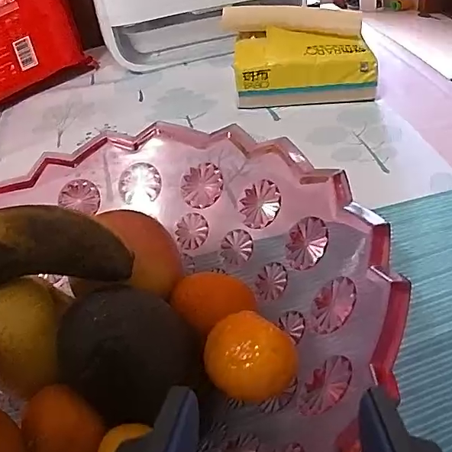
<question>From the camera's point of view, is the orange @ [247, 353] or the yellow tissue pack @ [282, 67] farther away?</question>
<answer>The farther one is the yellow tissue pack.</answer>
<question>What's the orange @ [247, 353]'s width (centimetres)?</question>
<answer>Around 4.0 centimetres, I'd say.</answer>
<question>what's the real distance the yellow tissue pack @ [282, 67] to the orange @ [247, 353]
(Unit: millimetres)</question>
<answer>My estimate is 305 millimetres.</answer>
